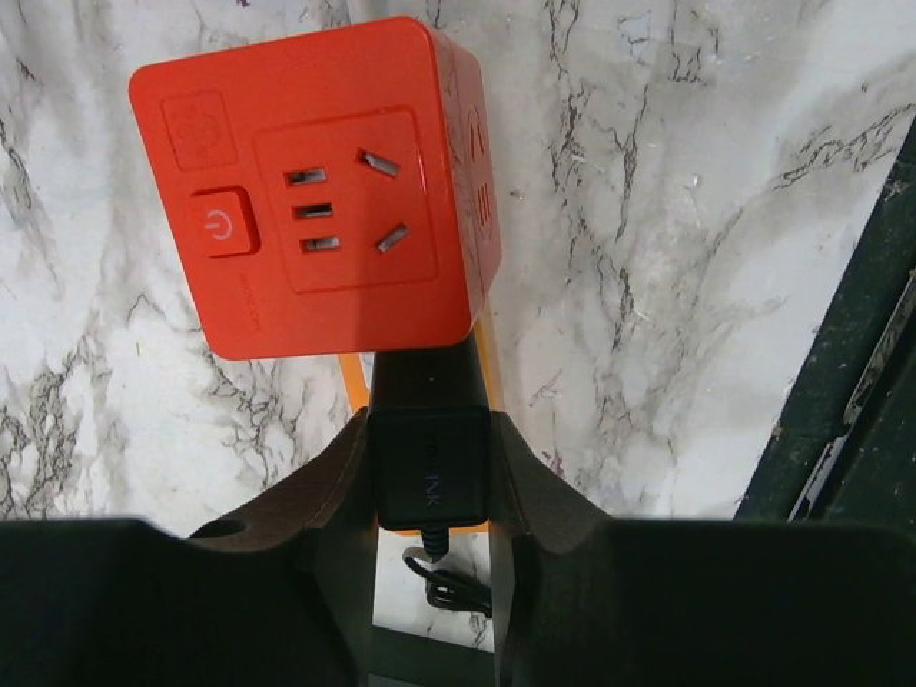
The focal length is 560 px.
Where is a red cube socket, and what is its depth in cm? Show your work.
Location: (322, 171)
Edges: (297, 38), (351, 351)
Size in the image = sqrt((351 - 297)^2 + (351 - 38)^2) = 318 px
Real size: about 5.8 cm
Distance from the camera = focal length * real size / size in the image = 560 * 5.8 / 318 = 10.2 cm
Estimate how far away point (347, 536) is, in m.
0.086
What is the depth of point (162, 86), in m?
0.101
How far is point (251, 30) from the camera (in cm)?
17.9
